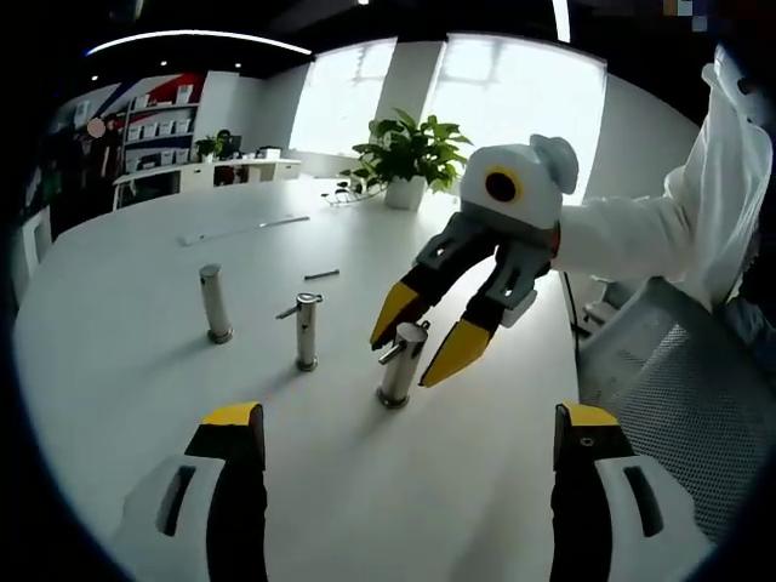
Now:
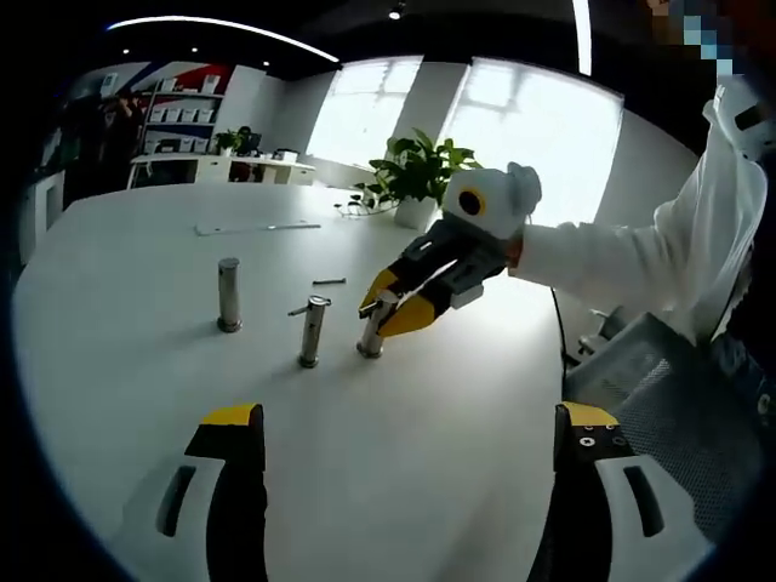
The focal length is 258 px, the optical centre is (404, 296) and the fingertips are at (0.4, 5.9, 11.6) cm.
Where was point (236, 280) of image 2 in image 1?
[219, 287]
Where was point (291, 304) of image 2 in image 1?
[283, 304]
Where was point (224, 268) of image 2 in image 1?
[206, 276]
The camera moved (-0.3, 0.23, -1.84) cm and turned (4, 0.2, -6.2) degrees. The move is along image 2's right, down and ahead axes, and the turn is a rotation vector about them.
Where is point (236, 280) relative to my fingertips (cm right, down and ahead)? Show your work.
In image 1: (219, 287)
Lens distortion: too large to triangulate
Estimated depth ≈ 18.2 cm
Right of the camera ≈ -14.1 cm
Down from the camera ≈ -1.4 cm
Offset = (right, down, depth) − fingertips = (-14.1, -1.4, 18.2) − (0.4, 5.9, 11.6) = (-14.5, -7.3, 6.6) cm
Is that point where the fingertips would close? no
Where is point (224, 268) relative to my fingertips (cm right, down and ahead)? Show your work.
In image 1: (206, 276)
Lens distortion: too large to triangulate
Estimated depth ≈ 16.9 cm
Right of the camera ≈ -14.4 cm
Down from the camera ≈ -2.2 cm
Offset = (right, down, depth) − fingertips = (-14.4, -2.2, 16.9) − (0.4, 5.9, 11.6) = (-14.8, -8.1, 5.3) cm
Is that point where the fingertips would close? no
